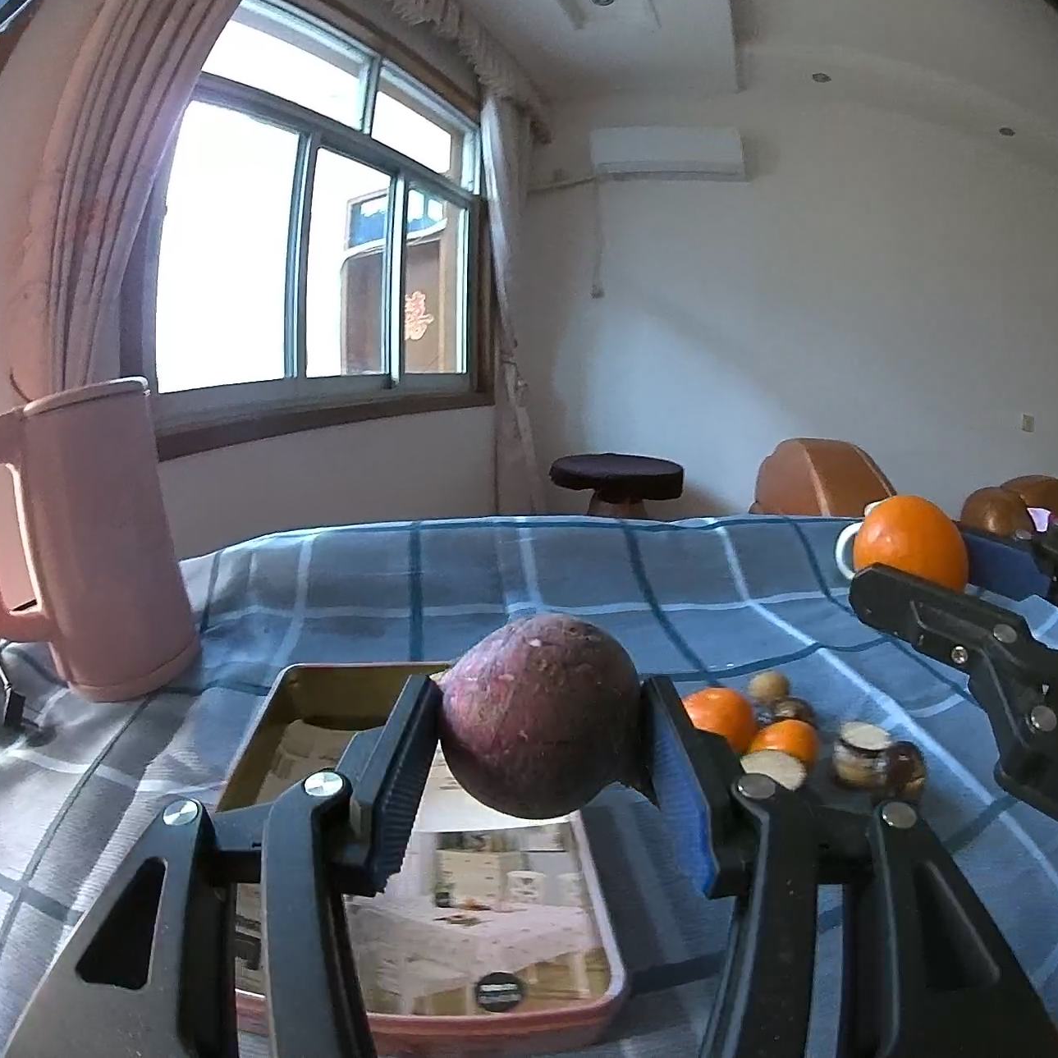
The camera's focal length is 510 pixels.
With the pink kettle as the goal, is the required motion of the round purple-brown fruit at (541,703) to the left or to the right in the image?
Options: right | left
left
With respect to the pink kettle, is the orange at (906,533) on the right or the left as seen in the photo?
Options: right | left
right
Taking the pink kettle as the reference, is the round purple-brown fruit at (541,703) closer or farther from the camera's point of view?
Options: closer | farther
closer
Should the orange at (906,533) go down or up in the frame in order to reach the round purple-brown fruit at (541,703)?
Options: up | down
down
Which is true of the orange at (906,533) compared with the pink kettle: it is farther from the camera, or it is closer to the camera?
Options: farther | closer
closer
